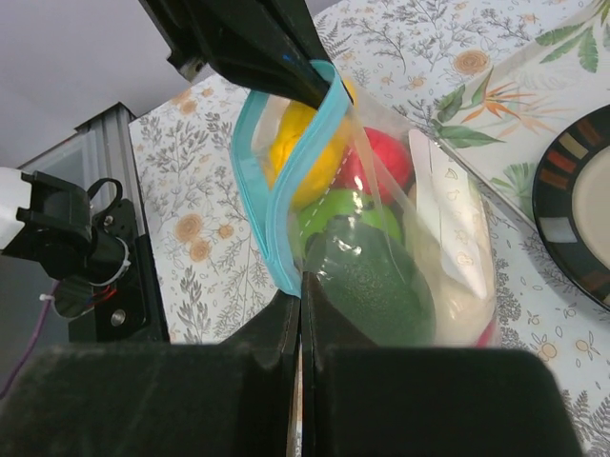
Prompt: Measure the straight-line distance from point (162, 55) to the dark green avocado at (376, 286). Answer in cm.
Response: The distance of point (162, 55) from the dark green avocado at (376, 286) is about 59 cm.

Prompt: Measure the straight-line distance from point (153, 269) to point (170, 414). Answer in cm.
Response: The distance of point (153, 269) from point (170, 414) is about 48 cm.

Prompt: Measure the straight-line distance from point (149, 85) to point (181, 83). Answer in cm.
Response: The distance of point (149, 85) from point (181, 83) is about 5 cm.

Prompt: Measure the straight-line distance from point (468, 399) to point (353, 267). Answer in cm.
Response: The distance of point (468, 399) from point (353, 267) is about 14 cm.

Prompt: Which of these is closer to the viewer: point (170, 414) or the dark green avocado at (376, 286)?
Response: Between point (170, 414) and the dark green avocado at (376, 286), the one more in the foreground is point (170, 414).

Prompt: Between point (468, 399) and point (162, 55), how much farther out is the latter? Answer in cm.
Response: Point (162, 55) is farther from the camera than point (468, 399) by 57 cm.

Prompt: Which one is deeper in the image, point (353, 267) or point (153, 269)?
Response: Ranking point (153, 269) and point (353, 267) by depth, the farther comes out as point (153, 269).

